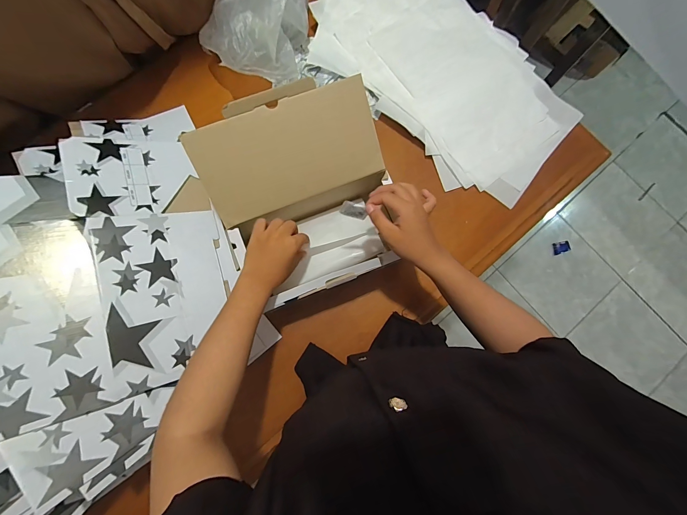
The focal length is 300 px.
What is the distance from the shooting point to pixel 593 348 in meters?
1.23

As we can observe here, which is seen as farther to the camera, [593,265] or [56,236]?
[593,265]

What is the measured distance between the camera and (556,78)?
1205mm

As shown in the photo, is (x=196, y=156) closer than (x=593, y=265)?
Yes

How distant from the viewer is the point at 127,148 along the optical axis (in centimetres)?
51.6

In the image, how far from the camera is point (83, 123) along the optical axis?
1.756ft

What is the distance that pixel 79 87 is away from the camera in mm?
558

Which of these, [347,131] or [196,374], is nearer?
[196,374]

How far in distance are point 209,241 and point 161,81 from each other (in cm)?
39.1

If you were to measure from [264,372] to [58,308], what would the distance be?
0.32 meters

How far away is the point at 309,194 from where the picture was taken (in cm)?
51.4

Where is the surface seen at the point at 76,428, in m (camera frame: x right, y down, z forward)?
(-0.347, 0.221, 0.393)

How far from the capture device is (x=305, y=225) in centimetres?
52.1

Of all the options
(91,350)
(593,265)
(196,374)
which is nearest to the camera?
(196,374)

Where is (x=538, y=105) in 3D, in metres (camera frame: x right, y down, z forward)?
(0.383, -0.299, 0.594)

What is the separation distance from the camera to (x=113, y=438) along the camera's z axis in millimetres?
408

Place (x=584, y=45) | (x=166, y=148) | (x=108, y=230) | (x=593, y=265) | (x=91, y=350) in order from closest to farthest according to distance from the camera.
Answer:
(x=91, y=350) → (x=108, y=230) → (x=166, y=148) → (x=584, y=45) → (x=593, y=265)

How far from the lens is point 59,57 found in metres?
0.49

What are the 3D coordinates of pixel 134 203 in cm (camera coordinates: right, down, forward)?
(-34.3, -8.9, 49.7)

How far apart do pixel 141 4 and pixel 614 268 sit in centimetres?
168.7

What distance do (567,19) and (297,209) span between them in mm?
1330

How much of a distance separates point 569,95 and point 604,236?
63.2cm

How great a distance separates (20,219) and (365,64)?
617 millimetres
